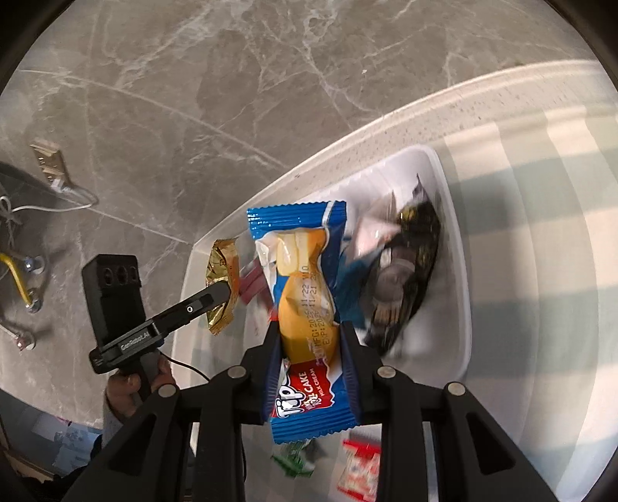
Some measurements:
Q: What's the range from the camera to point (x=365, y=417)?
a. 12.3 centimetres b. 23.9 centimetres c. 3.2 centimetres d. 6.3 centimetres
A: d.
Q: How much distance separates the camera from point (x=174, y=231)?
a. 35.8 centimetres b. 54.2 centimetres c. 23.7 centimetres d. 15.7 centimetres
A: b.
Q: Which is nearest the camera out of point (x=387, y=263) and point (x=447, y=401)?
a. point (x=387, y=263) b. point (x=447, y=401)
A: b.
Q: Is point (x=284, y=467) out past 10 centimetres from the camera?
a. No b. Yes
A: b.
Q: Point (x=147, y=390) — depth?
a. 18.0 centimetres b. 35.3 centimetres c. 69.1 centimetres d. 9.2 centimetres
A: a.
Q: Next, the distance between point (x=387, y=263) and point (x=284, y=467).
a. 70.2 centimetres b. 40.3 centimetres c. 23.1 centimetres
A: c.
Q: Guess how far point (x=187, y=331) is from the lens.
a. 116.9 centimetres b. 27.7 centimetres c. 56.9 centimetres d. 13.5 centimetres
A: c.
